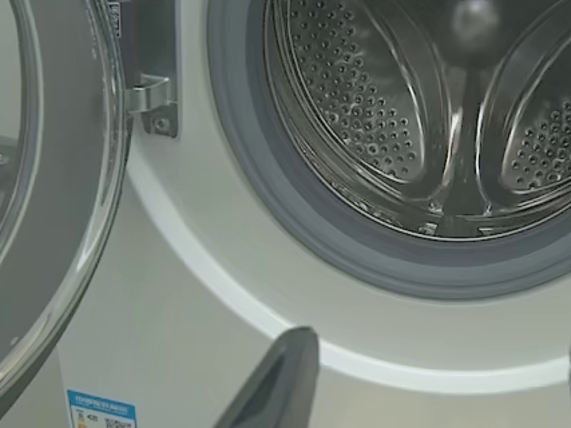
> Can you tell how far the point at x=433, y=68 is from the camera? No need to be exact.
about 47 centimetres
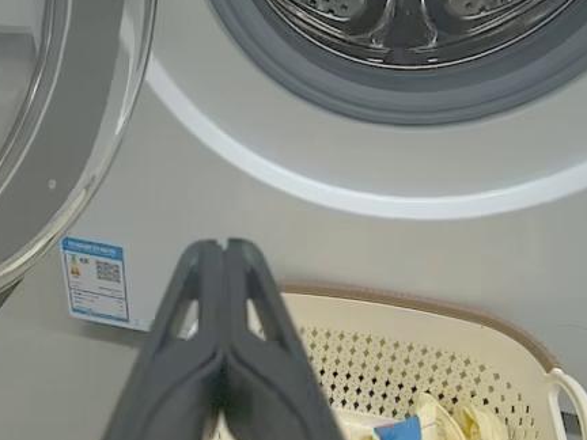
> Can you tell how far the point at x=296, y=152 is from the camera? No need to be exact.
about 57 centimetres
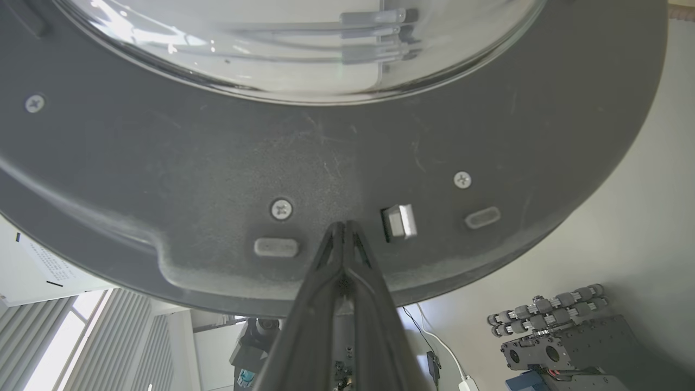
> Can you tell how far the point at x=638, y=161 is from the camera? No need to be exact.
about 38 centimetres
